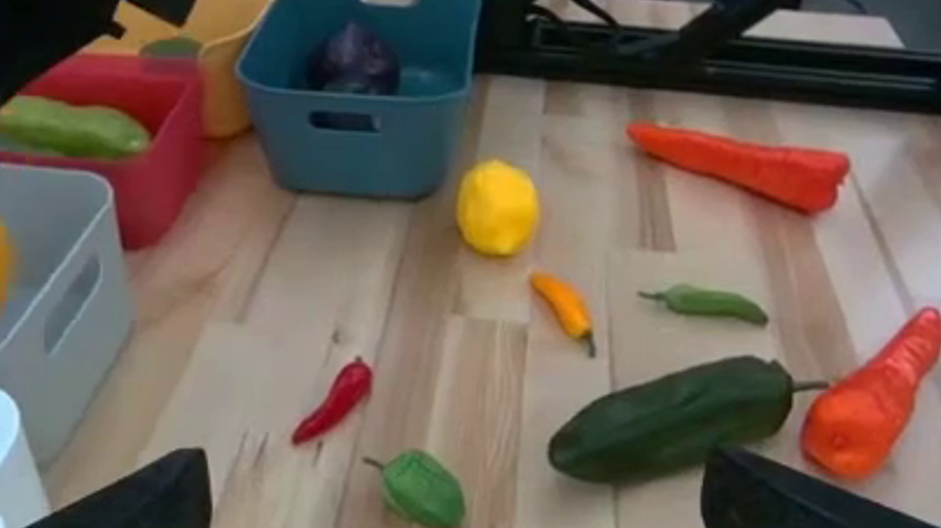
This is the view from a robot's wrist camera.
In this picture, the small green pepper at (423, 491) is positioned, with respect to the dark cucumber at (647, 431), to the left.
From the camera's view, the red chili is located, with respect to the hand, on the left.
best vertical move in the frame to get away from the small green pepper: up
